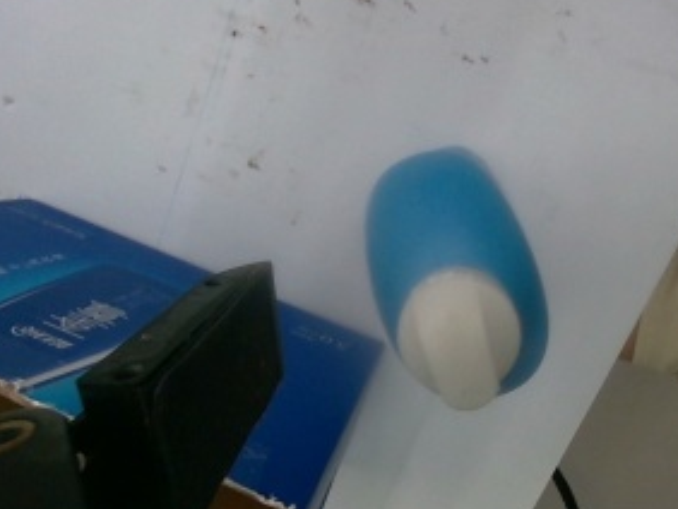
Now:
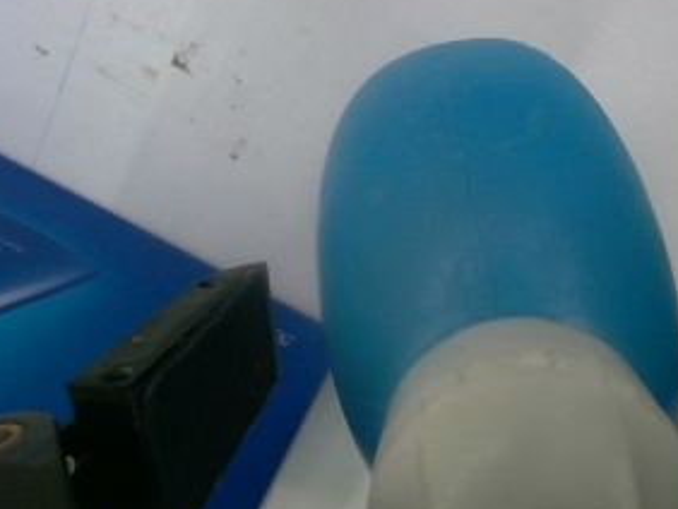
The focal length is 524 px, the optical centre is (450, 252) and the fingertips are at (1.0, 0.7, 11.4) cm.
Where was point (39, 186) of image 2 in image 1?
[165, 258]
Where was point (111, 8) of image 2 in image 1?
[207, 135]
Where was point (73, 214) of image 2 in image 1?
[190, 274]
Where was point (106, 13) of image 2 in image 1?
[204, 138]
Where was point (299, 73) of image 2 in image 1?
[333, 160]
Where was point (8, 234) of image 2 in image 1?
[160, 289]
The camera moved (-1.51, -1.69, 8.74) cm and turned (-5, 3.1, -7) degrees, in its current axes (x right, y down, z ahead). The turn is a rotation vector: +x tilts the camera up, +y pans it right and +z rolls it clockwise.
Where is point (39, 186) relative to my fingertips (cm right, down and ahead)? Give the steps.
In image 1: (165, 258)
Lens distortion: small
Without the rotation = (165, 258) rotated by (5, -3.1, 7) degrees = (130, 174)
Parallax in x = 130 - 39 = 91 px
Pixels from centre = 130 - 450 = -320 px
Depth = (focal length × move right - pixels from centre × move ahead) / parallax = (524 × (-1.51) - (-320) × 8.74) / 91 = (-791.24 - (-2796.8)) / 91 = 2005.56 / 91 = 22.0 cm
Right of the camera ≈ -17.4 cm
Down from the camera ≈ -2.9 cm
Offset = (right, down, depth) - fingertips = (-17.4, -2.9, 22.0) - (1.0, 0.7, 11.4) = (-18.4, -3.6, 10.6) cm
Is that point where the fingertips would close? no
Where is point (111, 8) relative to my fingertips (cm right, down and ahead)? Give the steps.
In image 1: (207, 135)
Lens distortion: small
Without the rotation = (207, 135) rotated by (5, -3.1, 7) degrees = (185, 50)
Parallax in x = 185 - 111 = 74 px
Pixels from centre = 185 - 450 = -265 px
Depth = (focal length × move right - pixels from centre × move ahead) / parallax = (524 × (-1.51) - (-265) × 8.74) / 74 = (-791.24 - (-2316.1)) / 74 = 1524.86 / 74 = 20.6 cm
Right of the camera ≈ -13.4 cm
Down from the camera ≈ -9.8 cm
Offset = (right, down, depth) - fingertips = (-13.4, -9.8, 20.6) - (1.0, 0.7, 11.4) = (-14.4, -10.5, 9.2) cm
Is that point where the fingertips would close? no
